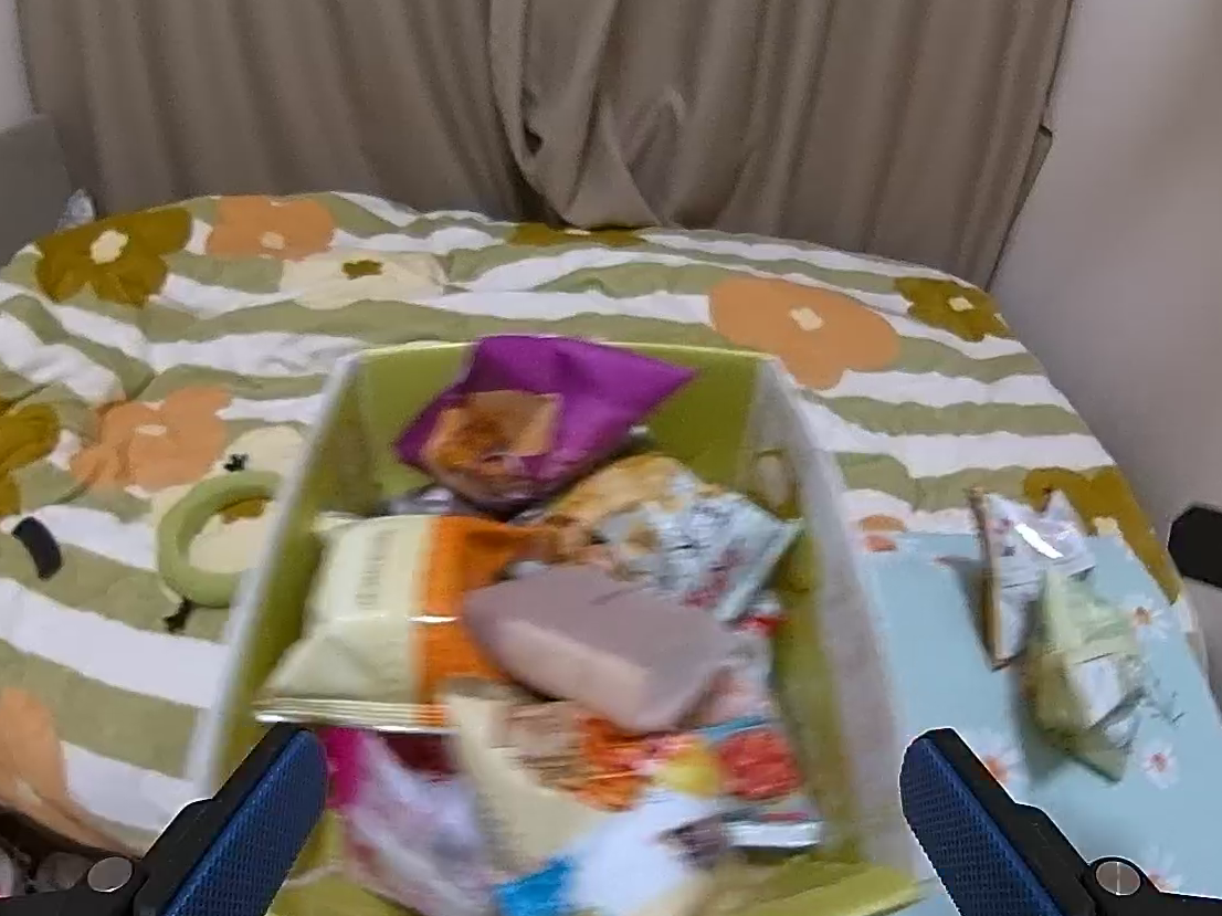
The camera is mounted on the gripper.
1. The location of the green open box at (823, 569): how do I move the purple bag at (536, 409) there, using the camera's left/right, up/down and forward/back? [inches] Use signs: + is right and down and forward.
(5.5, 3.0, -0.1)
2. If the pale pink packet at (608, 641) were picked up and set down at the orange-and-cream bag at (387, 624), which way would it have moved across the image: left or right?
left
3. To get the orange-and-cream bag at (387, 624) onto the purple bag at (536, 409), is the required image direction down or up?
up
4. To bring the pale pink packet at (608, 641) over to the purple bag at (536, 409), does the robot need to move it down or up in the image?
up
